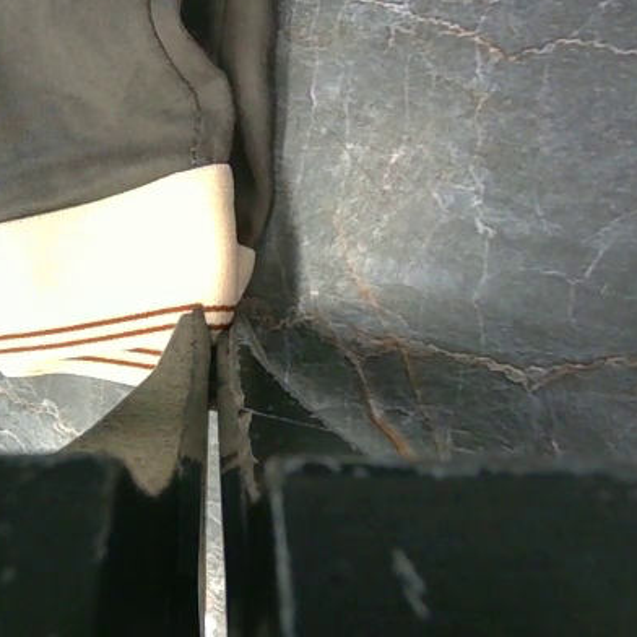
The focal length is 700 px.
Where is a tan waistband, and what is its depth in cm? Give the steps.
Position in the image: (26, 288)
Opposite edges: (17, 219), (57, 372)
Apparent size = √((57 - 17)² + (372 - 219)²) = 158 px
Real size ≈ 3.9 cm
Distance = focal length × real size / apparent size = 700 × 3.9 / 158 = 17.3 cm
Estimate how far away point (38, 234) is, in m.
0.173
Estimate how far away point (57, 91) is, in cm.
16.8
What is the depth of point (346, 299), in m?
0.140
